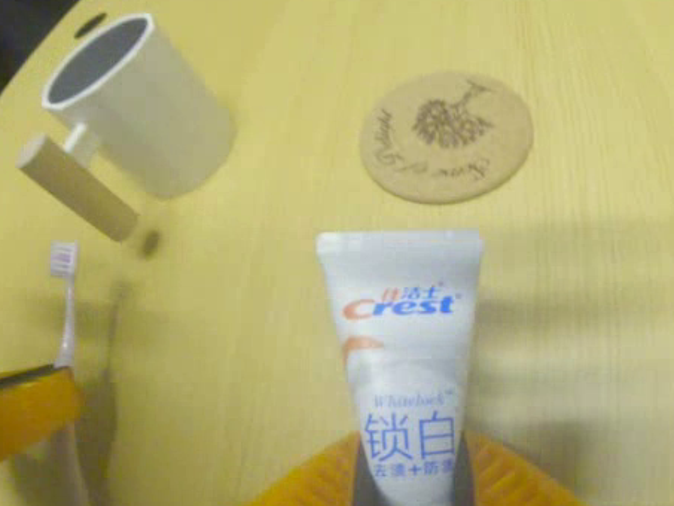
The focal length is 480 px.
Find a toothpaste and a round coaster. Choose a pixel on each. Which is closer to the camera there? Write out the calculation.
Toothpaste: pixel (403, 274), depth: about 11.3 cm
Round coaster: pixel (450, 125), depth: about 24.1 cm
Compare the depths: 11.3 < 24.1
Answer: toothpaste
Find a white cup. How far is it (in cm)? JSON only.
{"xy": [133, 103], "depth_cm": 19.7}
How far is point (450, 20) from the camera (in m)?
0.290
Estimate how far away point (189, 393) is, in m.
0.202
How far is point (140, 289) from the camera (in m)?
0.237
